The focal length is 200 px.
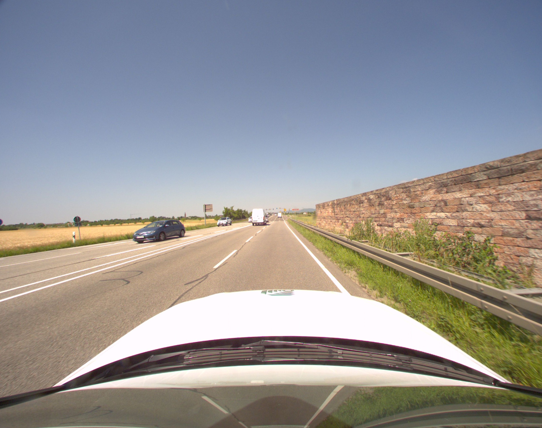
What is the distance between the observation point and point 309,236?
1316 centimetres

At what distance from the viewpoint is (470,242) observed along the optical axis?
4147 mm

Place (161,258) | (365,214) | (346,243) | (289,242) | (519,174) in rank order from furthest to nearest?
(289,242) > (365,214) > (161,258) > (346,243) > (519,174)

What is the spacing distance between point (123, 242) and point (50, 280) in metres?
13.2

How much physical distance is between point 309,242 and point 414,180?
617 centimetres

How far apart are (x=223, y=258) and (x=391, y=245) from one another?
5390 millimetres

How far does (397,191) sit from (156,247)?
439 inches

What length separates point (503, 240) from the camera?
369cm

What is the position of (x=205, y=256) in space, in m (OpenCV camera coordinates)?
(-2.70, 1.67, 7.91)

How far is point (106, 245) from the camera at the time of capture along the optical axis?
14972 millimetres

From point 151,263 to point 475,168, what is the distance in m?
9.11

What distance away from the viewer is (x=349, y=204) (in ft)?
34.5

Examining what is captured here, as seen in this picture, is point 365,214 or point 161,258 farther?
point 365,214

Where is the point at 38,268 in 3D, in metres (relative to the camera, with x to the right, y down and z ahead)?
(-8.11, 1.88, 6.96)

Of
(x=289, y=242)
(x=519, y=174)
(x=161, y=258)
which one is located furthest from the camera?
(x=289, y=242)

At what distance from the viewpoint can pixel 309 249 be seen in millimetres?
8847

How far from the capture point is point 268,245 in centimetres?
1054

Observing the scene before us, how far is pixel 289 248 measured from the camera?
30.4 ft

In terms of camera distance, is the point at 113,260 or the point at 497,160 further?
the point at 113,260

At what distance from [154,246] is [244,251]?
19.3ft

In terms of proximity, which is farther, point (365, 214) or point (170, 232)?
point (170, 232)

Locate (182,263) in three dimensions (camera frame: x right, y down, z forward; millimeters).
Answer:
(-3081, 1669, 6734)

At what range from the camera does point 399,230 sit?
568 centimetres
